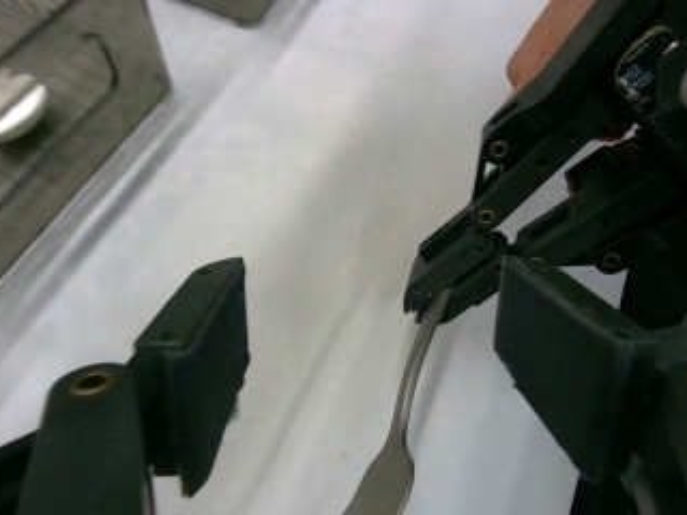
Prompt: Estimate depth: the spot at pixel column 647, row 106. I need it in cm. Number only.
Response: 11

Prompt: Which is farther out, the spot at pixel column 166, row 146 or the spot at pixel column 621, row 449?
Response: spot at pixel column 166, row 146

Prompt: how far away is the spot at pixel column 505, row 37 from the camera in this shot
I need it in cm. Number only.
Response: 29

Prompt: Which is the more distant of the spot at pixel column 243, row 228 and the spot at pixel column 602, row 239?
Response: spot at pixel column 243, row 228

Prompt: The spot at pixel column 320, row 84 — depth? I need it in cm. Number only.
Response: 26

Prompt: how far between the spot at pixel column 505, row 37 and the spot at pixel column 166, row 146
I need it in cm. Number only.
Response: 21

